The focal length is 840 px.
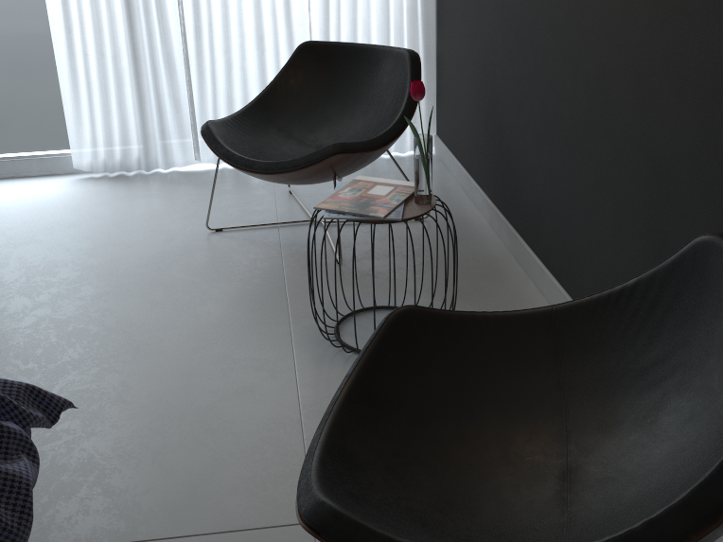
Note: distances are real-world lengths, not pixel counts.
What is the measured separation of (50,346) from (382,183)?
1.15 metres

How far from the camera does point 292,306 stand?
2804 mm

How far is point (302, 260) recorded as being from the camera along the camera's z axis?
10.3 feet

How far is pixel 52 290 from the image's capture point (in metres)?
2.97

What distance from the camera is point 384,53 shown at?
341cm

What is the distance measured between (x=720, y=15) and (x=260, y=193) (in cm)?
252

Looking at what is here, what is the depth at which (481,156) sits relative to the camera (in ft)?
11.4

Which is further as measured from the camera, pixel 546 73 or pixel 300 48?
pixel 300 48

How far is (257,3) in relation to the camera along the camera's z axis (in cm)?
388

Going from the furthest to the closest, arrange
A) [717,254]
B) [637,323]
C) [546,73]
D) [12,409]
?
[546,73]
[637,323]
[717,254]
[12,409]

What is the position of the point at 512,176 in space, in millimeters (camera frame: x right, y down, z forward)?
(555, -349, 3074)

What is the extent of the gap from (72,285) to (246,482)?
135cm

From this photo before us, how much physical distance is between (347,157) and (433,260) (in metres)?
0.51

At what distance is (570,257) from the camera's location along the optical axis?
2.57 meters

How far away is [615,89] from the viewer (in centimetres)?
213

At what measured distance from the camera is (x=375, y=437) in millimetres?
1592

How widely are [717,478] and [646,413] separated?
0.48 meters

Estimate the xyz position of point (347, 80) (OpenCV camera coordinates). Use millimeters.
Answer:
(-59, -814, 3536)

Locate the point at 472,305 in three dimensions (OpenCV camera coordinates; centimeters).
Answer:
(37, 11, 278)

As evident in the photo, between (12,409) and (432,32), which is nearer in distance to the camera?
(12,409)

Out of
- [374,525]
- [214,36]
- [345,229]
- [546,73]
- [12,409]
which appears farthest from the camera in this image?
[214,36]

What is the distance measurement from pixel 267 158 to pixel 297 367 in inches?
45.4

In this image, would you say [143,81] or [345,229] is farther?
[143,81]
